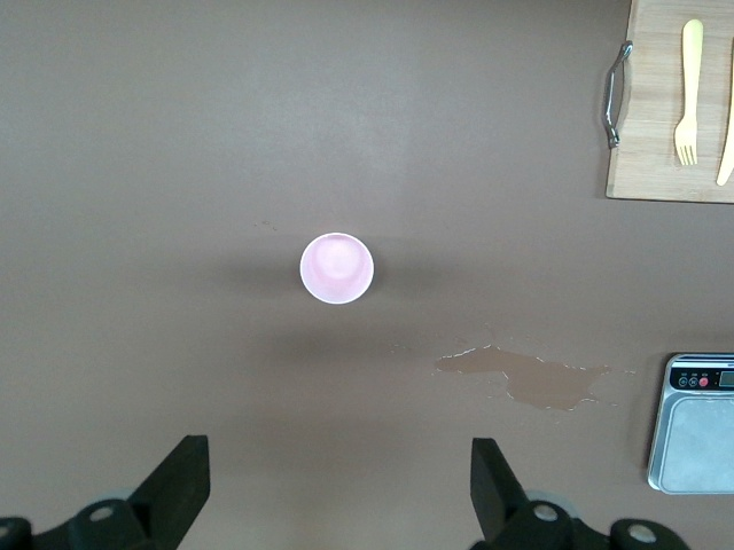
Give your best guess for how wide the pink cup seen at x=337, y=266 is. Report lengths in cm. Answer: Around 8.4 centimeters, I'd say.
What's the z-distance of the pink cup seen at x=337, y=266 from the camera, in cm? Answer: Maybe 53.7 centimeters.
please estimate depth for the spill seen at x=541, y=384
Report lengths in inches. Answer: The depth is 23.6 inches.
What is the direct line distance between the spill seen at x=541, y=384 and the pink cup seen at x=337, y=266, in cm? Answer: roughly 31.9 centimeters
